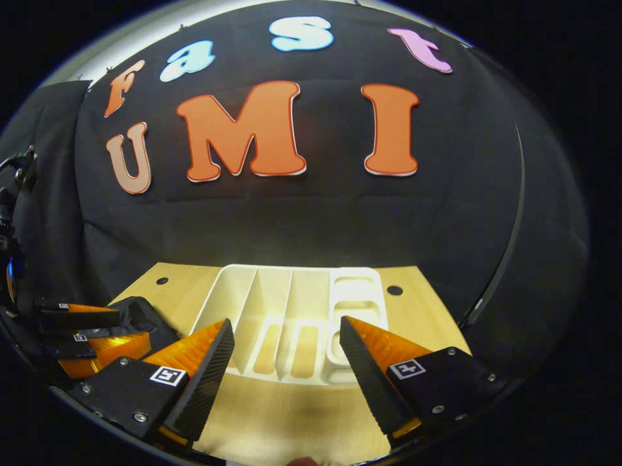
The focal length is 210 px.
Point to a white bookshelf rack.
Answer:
(289,317)

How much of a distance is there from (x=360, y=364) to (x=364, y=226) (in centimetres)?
52.3

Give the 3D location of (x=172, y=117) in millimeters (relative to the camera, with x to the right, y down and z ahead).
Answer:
(-393, -405, 427)

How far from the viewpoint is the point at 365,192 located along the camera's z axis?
0.54m

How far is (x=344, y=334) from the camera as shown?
13.7 centimetres

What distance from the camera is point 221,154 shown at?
19.29 inches

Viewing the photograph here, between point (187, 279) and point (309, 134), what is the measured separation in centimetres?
65.8

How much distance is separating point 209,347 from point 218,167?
540 millimetres

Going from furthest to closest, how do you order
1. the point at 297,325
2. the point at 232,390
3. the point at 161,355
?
1. the point at 297,325
2. the point at 232,390
3. the point at 161,355

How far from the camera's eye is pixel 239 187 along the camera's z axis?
543mm

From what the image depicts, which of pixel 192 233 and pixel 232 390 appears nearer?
pixel 232 390

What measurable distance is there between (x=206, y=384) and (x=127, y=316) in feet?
1.47

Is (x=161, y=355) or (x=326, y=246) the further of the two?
(x=326, y=246)

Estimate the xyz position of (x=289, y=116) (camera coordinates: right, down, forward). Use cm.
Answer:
(-4.0, -32.7, 43.7)

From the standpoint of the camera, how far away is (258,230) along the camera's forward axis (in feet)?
2.02

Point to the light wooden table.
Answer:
(276, 421)

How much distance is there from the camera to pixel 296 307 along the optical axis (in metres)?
0.43

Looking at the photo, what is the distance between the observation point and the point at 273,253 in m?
0.66

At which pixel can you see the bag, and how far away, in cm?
[140,314], 33.7 cm

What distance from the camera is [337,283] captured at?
1.269 ft
